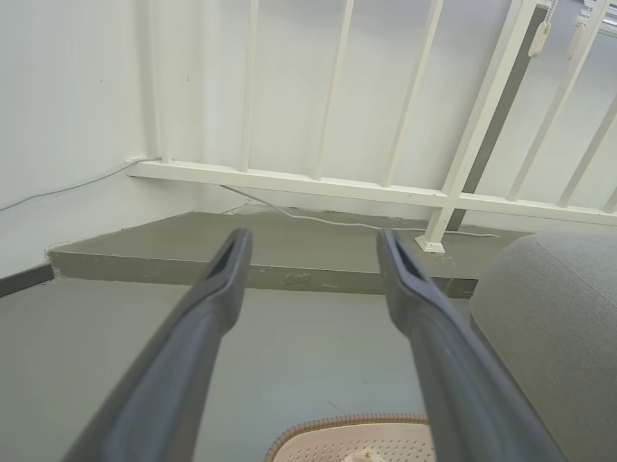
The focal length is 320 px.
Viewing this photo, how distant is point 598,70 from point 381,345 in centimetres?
96.6

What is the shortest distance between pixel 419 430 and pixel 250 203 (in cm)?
79.4

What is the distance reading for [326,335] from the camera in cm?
71.5

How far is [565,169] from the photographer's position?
0.981m

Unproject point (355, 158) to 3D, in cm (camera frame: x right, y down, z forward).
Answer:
(15.9, -24.7, 105.1)

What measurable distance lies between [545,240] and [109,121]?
0.914 metres

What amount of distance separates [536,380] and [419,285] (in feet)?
1.971

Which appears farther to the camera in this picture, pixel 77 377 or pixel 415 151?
pixel 415 151

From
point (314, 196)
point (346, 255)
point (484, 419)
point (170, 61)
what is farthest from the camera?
point (314, 196)

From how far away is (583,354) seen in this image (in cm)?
44.4

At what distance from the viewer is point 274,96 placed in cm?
92.2

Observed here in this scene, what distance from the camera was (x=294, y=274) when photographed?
79.6 cm

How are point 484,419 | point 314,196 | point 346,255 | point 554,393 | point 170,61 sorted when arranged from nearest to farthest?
point 484,419 < point 554,393 < point 170,61 < point 346,255 < point 314,196

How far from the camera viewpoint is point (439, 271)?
87.6 centimetres

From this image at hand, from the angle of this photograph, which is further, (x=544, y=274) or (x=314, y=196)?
(x=314, y=196)

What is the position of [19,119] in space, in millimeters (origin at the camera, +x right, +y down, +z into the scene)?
(-527, -204, 531)

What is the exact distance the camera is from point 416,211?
1138mm

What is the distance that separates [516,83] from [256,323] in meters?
1.010

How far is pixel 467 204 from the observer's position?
900 mm

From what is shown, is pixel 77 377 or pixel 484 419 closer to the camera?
pixel 484 419

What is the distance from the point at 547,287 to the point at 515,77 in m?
0.708

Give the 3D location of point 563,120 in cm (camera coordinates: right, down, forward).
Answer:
(75.7, -32.9, 90.4)

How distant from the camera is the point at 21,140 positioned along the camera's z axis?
0.548 m
